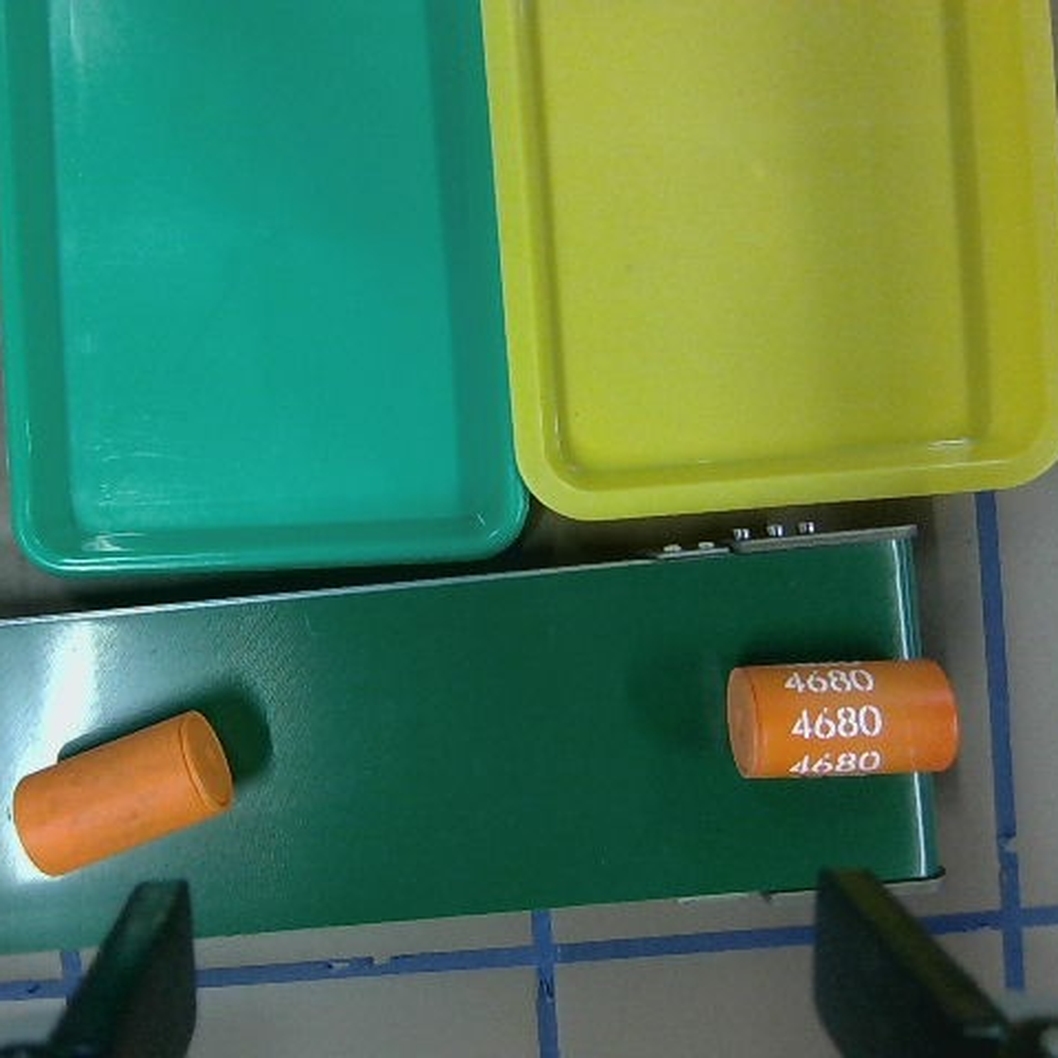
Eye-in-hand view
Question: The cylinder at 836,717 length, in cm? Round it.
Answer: 9

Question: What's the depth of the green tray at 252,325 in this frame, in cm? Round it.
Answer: 52

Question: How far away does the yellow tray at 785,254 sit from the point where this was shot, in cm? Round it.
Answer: 51

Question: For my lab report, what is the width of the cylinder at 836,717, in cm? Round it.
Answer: 5

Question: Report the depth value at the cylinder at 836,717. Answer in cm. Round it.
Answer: 43

